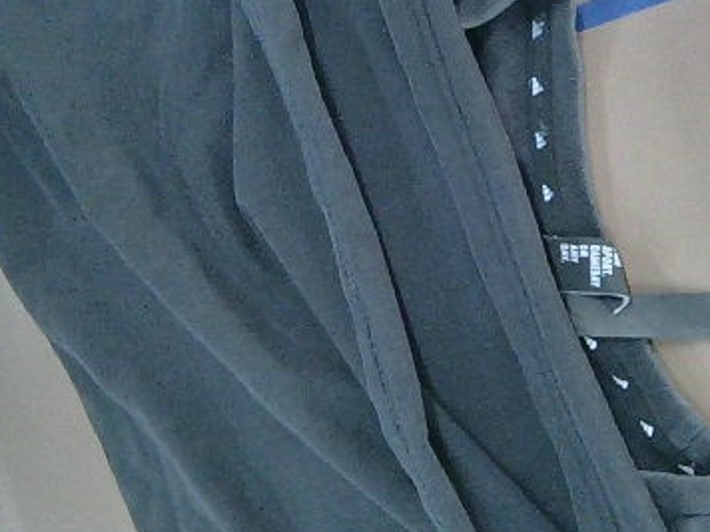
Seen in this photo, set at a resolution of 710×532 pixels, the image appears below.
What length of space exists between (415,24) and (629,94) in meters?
0.083

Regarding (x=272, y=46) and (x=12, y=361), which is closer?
(x=272, y=46)

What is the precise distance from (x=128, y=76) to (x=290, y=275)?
0.450 ft

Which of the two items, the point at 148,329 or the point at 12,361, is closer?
the point at 148,329

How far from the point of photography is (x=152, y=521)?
20.50 inches

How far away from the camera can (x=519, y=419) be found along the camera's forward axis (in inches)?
13.94

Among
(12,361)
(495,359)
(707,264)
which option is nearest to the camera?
(707,264)

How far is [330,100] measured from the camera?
0.376 meters

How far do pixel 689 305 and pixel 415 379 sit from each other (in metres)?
0.110

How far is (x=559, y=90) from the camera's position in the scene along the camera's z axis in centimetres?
32.8

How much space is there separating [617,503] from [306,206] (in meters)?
0.171

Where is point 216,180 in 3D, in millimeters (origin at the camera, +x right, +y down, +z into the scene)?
(-64, -40, 433)

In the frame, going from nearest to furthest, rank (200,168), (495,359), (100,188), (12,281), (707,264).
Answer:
(707,264) < (495,359) < (200,168) < (100,188) < (12,281)

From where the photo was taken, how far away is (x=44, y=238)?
531mm

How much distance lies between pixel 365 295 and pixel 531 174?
83mm

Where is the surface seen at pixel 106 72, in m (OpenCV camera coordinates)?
(-0.123, -0.097, 0.467)

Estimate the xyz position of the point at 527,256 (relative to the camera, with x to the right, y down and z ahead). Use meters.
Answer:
(0.064, -0.004, 0.336)

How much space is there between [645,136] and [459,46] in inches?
2.97

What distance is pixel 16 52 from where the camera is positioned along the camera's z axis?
1.658 ft

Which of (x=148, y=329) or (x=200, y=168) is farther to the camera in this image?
(x=148, y=329)

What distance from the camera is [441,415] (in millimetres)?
369

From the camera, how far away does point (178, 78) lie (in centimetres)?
43.5

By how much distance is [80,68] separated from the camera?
0.478 meters
